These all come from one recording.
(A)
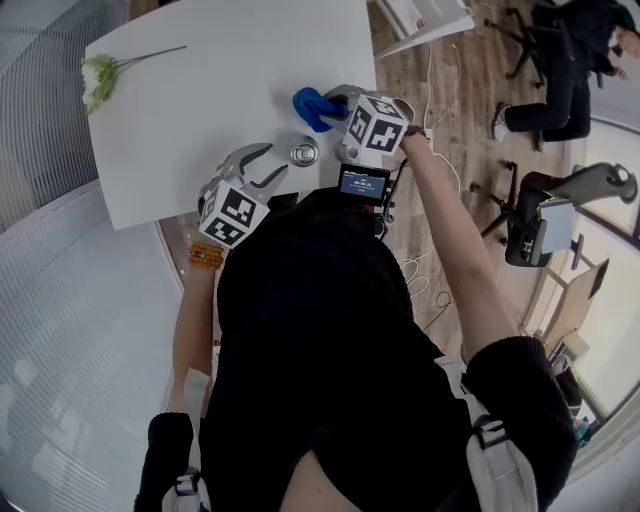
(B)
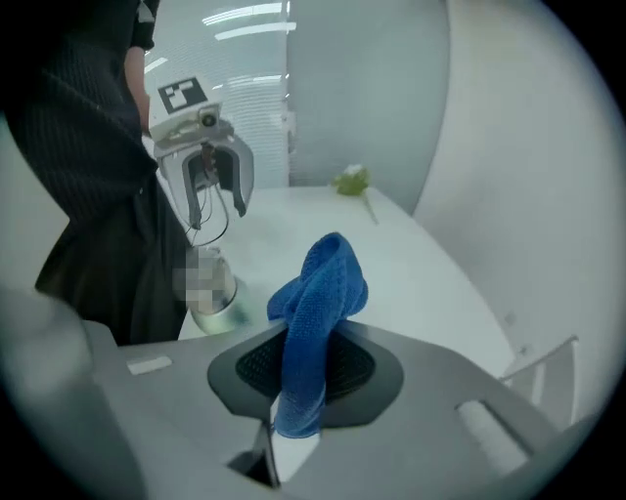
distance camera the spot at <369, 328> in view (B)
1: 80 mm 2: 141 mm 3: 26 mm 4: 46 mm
1
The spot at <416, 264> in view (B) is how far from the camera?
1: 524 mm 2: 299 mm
2
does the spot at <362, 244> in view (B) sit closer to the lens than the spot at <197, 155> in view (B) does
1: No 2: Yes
1
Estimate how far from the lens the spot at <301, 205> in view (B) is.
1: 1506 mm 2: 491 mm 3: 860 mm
2
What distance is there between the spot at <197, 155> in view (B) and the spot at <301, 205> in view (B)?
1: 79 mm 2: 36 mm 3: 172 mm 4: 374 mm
4
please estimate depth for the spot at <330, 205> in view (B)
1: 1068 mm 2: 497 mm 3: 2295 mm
2
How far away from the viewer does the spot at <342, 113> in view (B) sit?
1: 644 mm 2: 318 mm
1
